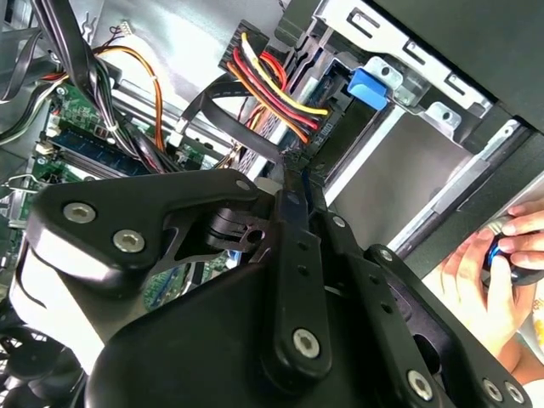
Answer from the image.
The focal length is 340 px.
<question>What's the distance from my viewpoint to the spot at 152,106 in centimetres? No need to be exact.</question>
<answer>As far as I can tell, the spot at 152,106 is 30 cm from the camera.</answer>
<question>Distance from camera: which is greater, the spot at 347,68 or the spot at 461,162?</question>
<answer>Of the spot at 347,68 and the spot at 461,162, the more remote from the camera is the spot at 461,162.</answer>
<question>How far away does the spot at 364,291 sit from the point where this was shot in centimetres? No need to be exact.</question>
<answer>The distance between the lens and the spot at 364,291 is 9 cm.</answer>
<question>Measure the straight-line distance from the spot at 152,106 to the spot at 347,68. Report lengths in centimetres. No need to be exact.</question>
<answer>The straight-line distance between the spot at 152,106 and the spot at 347,68 is 21 cm.</answer>
